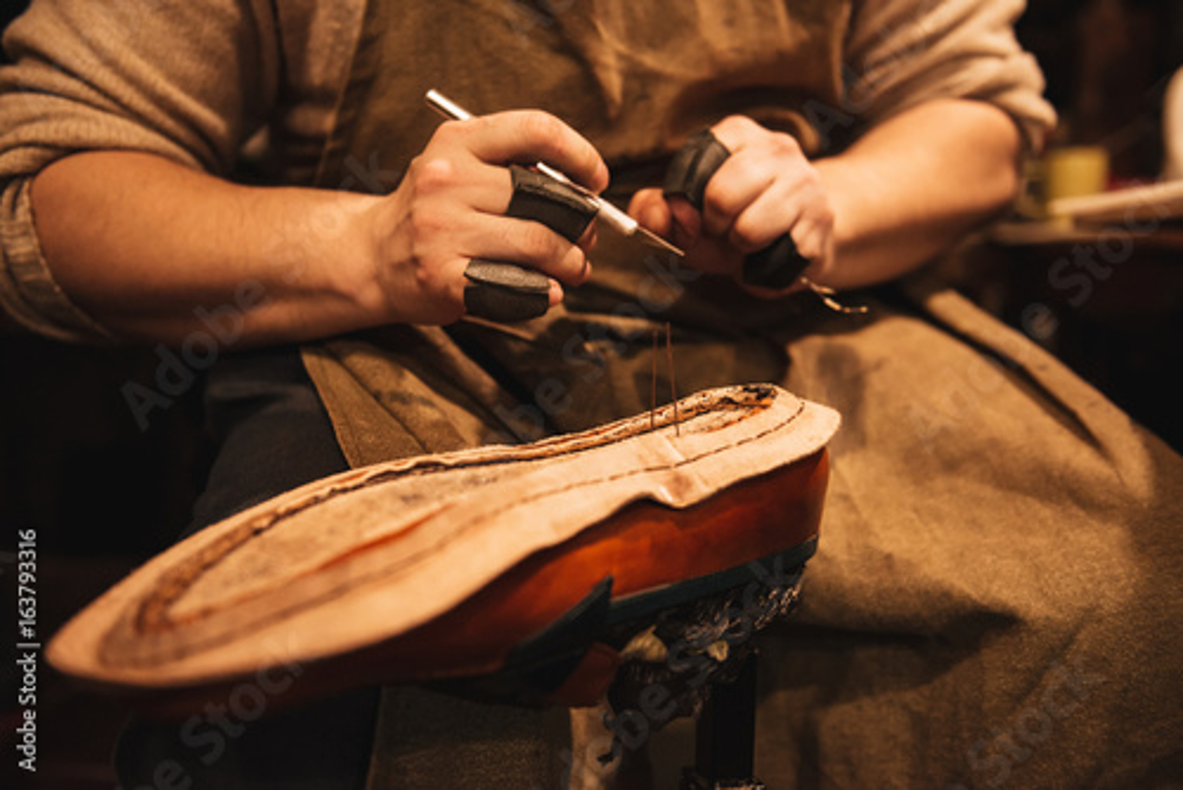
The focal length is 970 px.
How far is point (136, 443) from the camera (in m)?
0.66
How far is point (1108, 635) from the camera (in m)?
0.44
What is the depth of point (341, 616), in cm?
29.9
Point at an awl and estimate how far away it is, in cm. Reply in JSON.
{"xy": [557, 176], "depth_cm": 44.0}
